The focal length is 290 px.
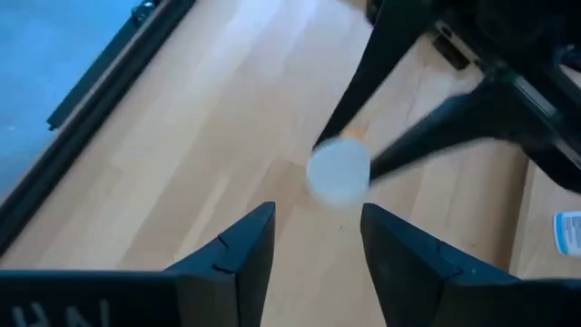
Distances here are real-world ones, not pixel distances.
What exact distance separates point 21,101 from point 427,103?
4.862 ft

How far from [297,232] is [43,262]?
26.8 cm

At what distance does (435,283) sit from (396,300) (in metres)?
0.021

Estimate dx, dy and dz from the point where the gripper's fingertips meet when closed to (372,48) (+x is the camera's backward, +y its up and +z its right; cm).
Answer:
(-2.5, 7.3, 2.7)

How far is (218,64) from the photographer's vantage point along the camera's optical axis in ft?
1.330

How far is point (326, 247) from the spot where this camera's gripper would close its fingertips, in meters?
0.260

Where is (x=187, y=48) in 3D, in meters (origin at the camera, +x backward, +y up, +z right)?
(-0.406, 0.163, -0.146)

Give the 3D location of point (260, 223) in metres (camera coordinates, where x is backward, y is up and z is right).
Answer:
(-0.084, -0.016, -0.009)

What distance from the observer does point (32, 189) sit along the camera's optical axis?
12.15 inches

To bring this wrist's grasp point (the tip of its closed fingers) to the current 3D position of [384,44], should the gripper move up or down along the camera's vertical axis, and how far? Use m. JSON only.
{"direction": "up", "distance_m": 0.073}

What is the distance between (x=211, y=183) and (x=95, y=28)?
1401 millimetres

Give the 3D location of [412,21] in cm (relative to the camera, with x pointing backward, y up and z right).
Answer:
(-12.3, 6.1, 5.1)

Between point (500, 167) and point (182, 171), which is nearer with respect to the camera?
point (182, 171)

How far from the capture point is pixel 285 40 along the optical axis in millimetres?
409

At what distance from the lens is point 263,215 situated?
3.53 inches

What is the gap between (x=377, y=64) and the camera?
136 millimetres

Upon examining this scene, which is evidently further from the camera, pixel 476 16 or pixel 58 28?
pixel 58 28

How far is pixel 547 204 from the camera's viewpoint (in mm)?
359

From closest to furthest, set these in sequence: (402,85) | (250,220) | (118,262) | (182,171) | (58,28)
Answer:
1. (250,220)
2. (118,262)
3. (182,171)
4. (402,85)
5. (58,28)

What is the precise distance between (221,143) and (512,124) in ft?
1.020

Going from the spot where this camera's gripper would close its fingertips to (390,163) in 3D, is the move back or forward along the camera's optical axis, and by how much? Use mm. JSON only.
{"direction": "forward", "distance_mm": 33}

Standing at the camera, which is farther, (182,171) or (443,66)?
(443,66)

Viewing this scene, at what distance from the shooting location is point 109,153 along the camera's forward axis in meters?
0.344

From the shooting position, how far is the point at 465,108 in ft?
0.416

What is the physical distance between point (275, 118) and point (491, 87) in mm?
295

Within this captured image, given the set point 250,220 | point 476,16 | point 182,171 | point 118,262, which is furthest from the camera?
point 182,171

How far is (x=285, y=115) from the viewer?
0.397 m
